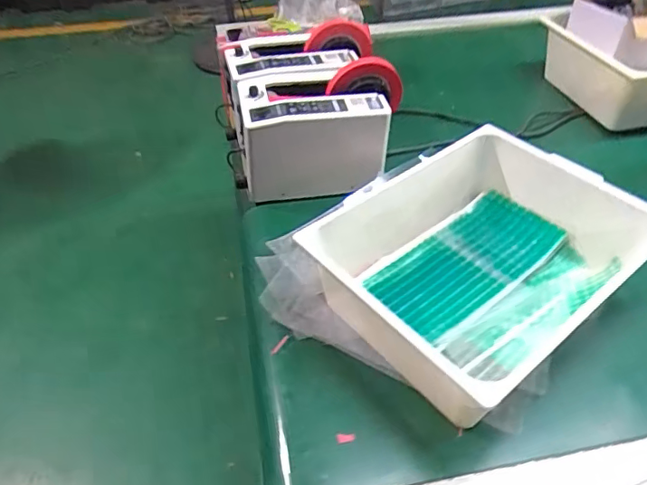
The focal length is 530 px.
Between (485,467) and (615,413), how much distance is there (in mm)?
165

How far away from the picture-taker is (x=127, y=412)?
1647mm

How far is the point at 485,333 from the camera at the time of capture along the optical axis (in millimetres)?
608

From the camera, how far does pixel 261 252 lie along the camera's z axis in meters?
0.72

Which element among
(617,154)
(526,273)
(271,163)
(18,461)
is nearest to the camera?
(526,273)

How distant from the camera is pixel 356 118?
0.74 metres

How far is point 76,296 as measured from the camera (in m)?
1.79

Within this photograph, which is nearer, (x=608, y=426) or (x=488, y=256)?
(x=608, y=426)

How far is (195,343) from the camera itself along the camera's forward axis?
164.0 centimetres

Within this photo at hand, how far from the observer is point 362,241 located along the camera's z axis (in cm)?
66.9

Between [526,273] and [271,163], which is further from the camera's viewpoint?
[271,163]

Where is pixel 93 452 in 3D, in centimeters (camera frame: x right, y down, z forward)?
(-70.1, 64.2, 162.3)

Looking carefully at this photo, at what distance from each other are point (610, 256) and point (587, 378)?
0.557ft

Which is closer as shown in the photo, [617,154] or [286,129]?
[286,129]

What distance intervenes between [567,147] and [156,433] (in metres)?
1.40

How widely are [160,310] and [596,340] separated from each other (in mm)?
1369

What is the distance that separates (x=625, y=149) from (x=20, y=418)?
70.80 inches

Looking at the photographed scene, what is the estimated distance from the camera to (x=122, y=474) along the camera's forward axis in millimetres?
1600

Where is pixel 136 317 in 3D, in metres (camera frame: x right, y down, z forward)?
(-0.602, 0.240, 1.707)

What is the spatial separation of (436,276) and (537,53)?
950 millimetres

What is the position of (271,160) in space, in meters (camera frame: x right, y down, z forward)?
(-0.076, -0.120, 0.773)

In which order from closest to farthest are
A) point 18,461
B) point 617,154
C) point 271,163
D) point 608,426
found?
point 608,426
point 271,163
point 617,154
point 18,461

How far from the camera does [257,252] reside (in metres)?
0.72
